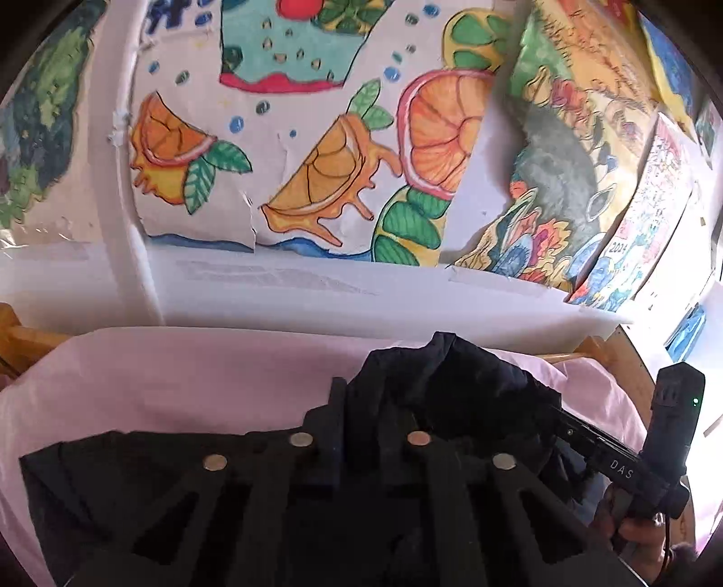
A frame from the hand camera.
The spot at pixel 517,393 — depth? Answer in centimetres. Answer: Around 18.7 centimetres
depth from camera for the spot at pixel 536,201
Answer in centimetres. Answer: Around 22.2 centimetres
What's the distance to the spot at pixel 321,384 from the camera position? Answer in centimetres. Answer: Around 22.1 centimetres
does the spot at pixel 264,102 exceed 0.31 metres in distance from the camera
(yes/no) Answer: No
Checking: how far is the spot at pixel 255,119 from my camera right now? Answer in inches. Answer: Around 5.6 inches
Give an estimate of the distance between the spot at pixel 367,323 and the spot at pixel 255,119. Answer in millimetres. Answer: Around 225 millimetres
